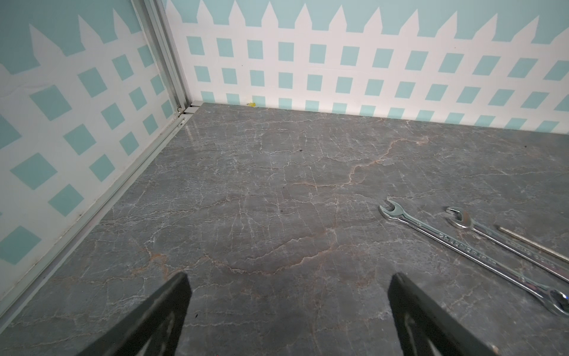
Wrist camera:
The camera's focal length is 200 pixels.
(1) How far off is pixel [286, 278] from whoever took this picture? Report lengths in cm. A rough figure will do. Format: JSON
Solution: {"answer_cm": 19}
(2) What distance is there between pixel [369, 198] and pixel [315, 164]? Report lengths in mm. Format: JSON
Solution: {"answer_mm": 88}
